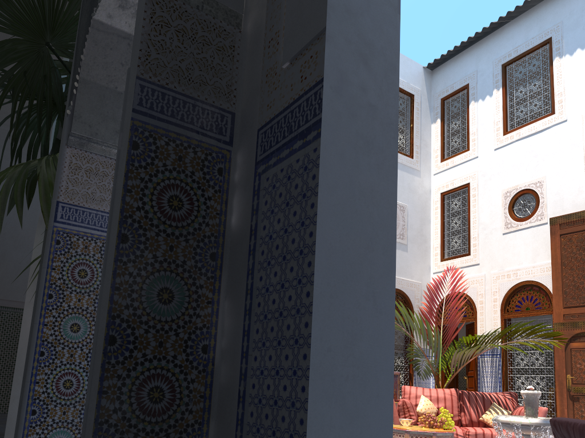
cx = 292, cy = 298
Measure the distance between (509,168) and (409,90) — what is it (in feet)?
6.33

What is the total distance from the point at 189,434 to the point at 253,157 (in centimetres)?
69

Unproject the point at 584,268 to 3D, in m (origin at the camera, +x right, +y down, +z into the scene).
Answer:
(2.92, -0.29, 4.99)

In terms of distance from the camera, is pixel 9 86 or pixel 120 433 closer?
pixel 120 433

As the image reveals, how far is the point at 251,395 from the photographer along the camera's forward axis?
105cm

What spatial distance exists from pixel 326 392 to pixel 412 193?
6501 millimetres

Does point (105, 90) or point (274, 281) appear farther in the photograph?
point (105, 90)

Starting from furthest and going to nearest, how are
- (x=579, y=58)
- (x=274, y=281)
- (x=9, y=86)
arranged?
(x=579, y=58) → (x=9, y=86) → (x=274, y=281)

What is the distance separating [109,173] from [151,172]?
1164 millimetres

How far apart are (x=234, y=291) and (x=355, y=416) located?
2.04ft

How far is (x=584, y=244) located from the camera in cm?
503

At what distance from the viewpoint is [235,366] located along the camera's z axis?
116 centimetres

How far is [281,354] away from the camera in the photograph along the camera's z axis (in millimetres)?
974

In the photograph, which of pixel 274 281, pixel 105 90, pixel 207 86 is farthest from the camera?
pixel 105 90

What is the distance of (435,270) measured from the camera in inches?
264

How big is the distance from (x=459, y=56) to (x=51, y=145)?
5532 mm

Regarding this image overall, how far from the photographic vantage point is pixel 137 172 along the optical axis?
1.17 meters

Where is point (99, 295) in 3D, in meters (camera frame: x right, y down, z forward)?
(-0.41, -0.01, 1.07)

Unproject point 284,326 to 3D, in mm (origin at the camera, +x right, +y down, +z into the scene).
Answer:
(-15, 56, 979)

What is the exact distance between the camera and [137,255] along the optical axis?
1147 millimetres

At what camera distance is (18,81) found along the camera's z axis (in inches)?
119

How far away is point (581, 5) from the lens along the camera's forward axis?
552 centimetres

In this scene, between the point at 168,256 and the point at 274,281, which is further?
the point at 168,256
